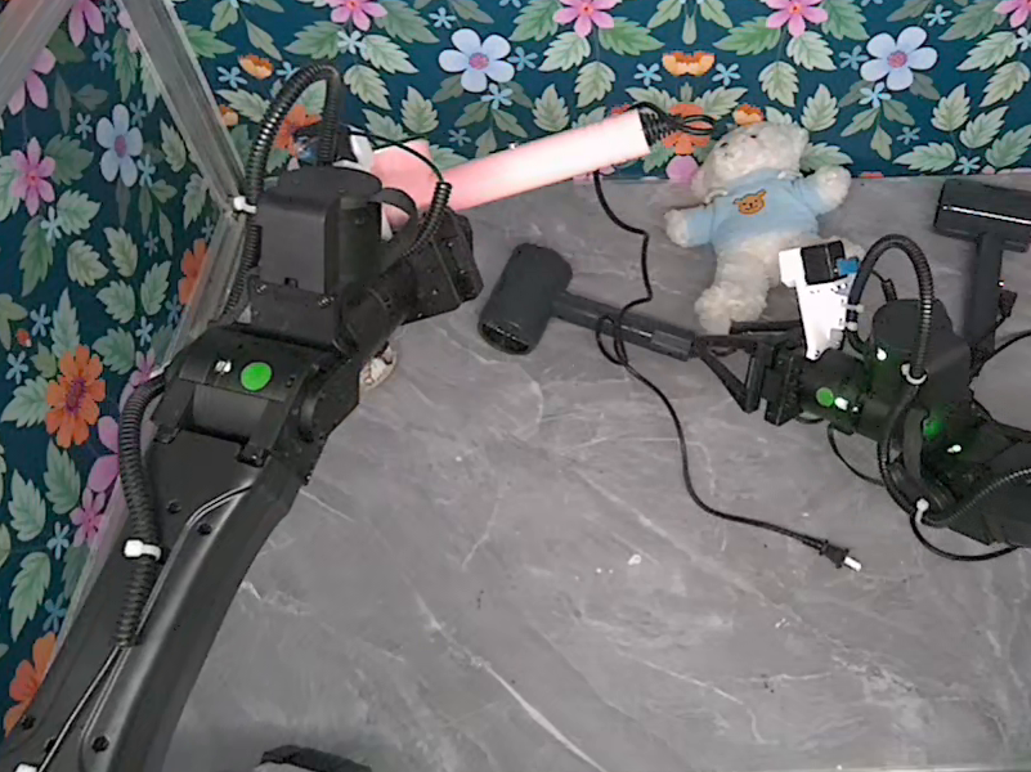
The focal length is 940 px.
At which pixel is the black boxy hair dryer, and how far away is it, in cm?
(999, 216), 112.2 cm
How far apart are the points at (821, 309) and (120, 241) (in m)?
0.77
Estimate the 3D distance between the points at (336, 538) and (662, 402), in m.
0.35
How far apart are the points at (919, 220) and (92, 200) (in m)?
0.95
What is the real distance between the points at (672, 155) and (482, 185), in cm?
57.3
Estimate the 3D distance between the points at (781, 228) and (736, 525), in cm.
34.2
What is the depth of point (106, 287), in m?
1.01
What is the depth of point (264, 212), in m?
0.50
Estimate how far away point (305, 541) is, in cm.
92.8
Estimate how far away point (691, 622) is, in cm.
87.9
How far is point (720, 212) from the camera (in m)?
1.11
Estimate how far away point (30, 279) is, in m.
0.88
